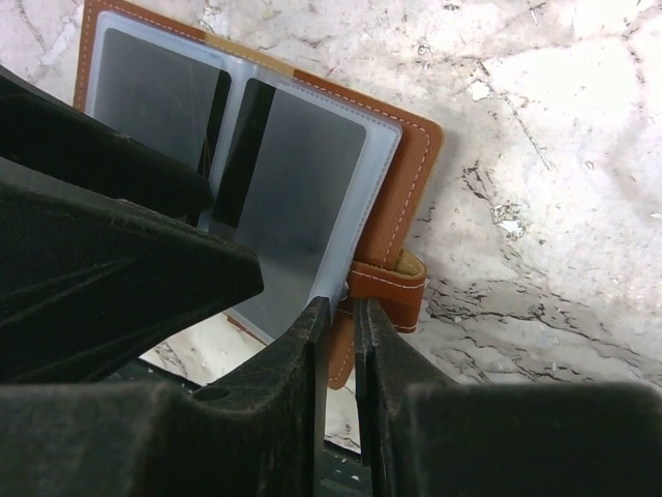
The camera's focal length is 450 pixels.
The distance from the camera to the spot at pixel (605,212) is 13.3 cm.
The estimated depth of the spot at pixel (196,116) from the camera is 17.2 cm.
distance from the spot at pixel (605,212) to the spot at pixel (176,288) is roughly 12.8 cm
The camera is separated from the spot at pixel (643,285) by 13.3 cm.
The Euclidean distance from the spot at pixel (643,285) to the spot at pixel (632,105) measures 5.5 cm.
